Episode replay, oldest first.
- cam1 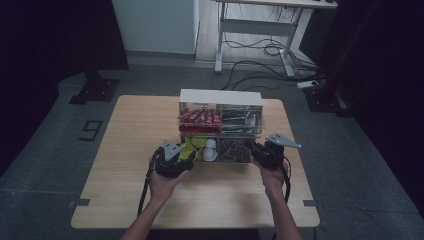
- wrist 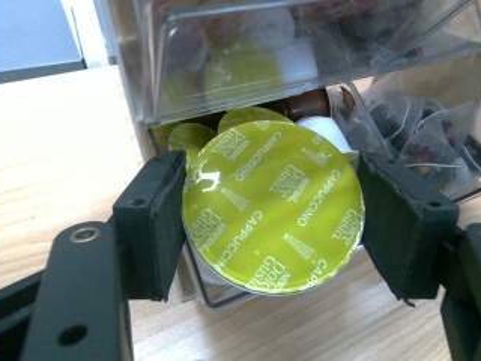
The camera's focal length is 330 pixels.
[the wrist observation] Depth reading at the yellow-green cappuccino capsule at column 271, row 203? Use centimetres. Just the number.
8.4
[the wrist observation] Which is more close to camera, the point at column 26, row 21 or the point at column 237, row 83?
point at column 237, row 83
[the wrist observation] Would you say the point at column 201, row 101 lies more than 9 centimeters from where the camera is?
Yes
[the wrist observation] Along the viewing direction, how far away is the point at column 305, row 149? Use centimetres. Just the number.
9.1
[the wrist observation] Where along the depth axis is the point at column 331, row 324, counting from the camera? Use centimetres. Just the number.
21.2
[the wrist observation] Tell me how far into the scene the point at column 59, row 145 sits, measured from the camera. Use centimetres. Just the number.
33.1
